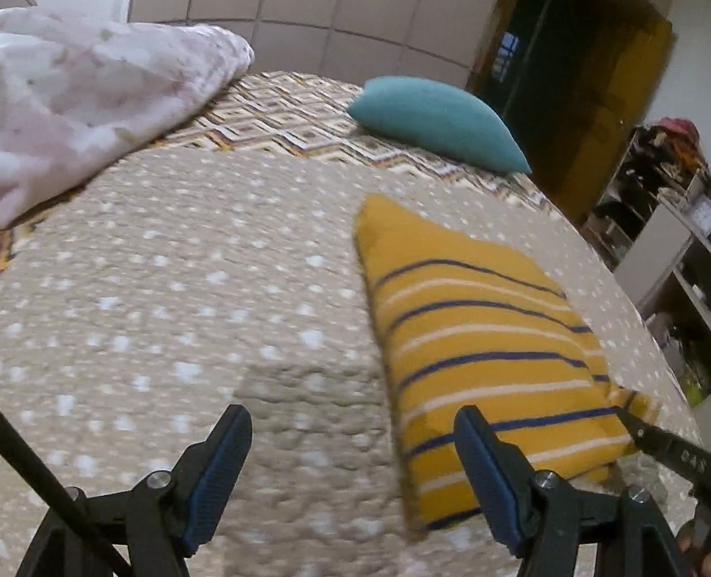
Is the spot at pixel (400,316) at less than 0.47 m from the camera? Yes
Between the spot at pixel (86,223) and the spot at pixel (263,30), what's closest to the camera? The spot at pixel (86,223) is closest.
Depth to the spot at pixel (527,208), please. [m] Looks like 0.625 m.
